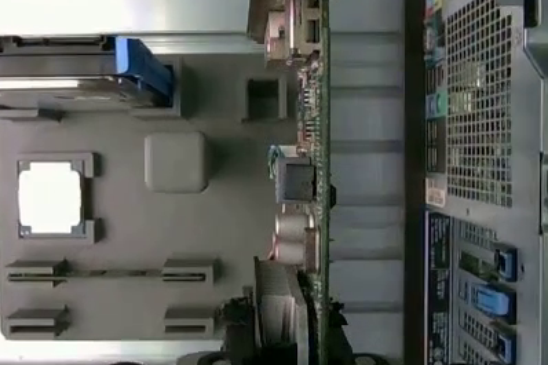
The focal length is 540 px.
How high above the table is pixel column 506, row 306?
Its height is 12.8 cm.
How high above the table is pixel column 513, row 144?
Its height is 13.0 cm.
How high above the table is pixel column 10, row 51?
Its height is 15.3 cm.
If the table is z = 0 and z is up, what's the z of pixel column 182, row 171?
It's 14.0 cm up.
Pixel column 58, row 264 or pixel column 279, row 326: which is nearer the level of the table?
It's pixel column 58, row 264.
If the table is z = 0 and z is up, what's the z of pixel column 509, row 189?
Its height is 12.6 cm.
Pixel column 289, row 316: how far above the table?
Its height is 26.3 cm.
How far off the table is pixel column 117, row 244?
It's 0.0 cm up.
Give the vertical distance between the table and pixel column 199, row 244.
It's 0.0 cm up.
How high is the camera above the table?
The camera is at 39.0 cm.
